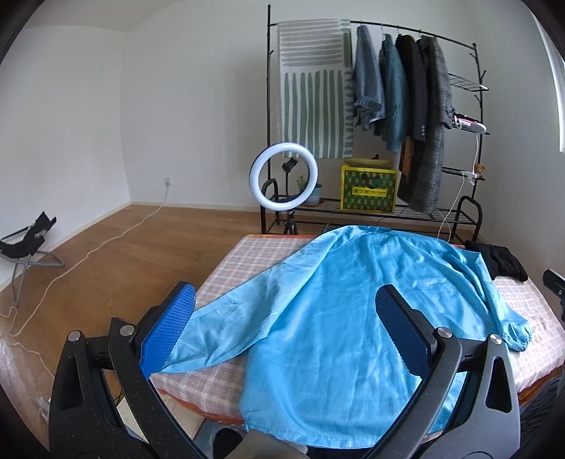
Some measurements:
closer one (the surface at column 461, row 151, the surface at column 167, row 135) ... The surface at column 461, row 151.
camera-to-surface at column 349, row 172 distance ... 1.15 m.
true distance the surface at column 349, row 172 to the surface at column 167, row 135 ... 1.94 m.
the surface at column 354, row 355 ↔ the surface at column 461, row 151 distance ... 1.77 m.
